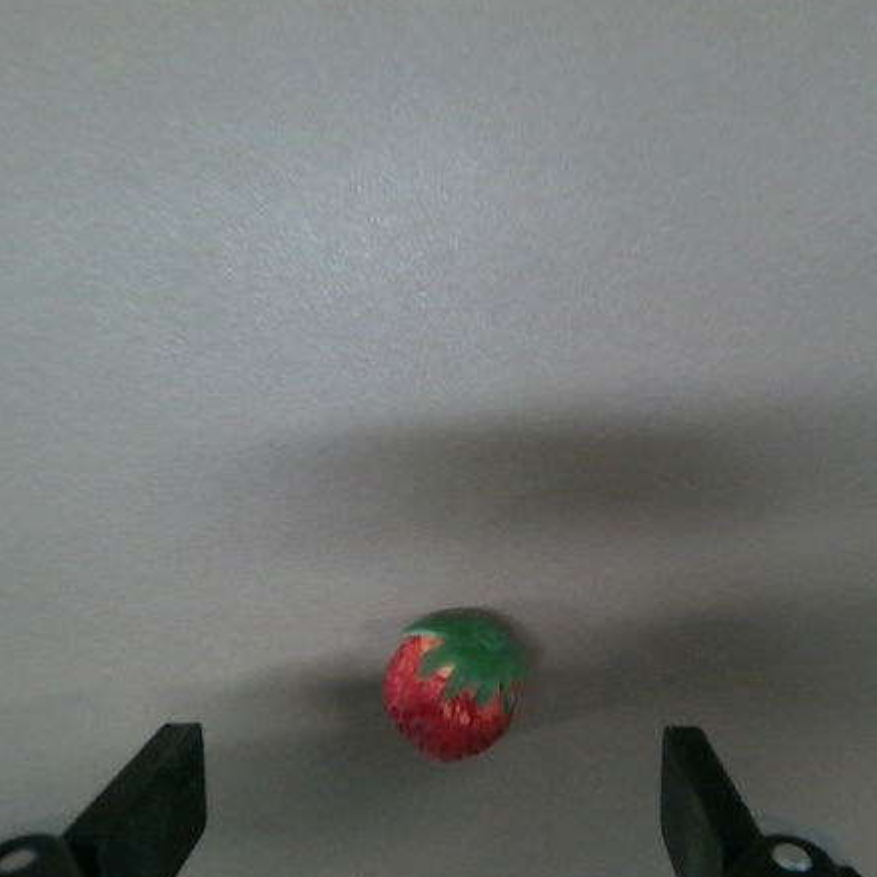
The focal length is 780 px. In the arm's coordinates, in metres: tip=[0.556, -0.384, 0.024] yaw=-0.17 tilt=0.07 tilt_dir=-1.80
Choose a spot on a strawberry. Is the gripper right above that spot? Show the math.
Strawberry: pixel (452, 680)
Where the gripper would land: (437, 725)
Offset right in the picture ≈ 0.003 m
Offset up in the picture ≈ 0.010 m
Picture right, in the arm's axes = (cos(yaw), sin(yaw)) = (cos(-0.17), sin(-0.17)) = (0.986, -0.169)
Picture up, in the arm's axes = (-sin(yaw), cos(yaw)) = (0.169, 0.986)
Move = offset right × picture right + offset up × picture up = 0.003 × (0.986, -0.169) + 0.010 × (0.169, 0.986) = (0.005, 0.009) m
Goal = tip + move = (0.556, -0.384) + (0.005, 0.009) = (0.561, -0.375) m
Length of the move = √(0.005² + 0.009²) = 0.010 m
Lined up (within 0.02 m)? 0.010 < 0.02, so yes
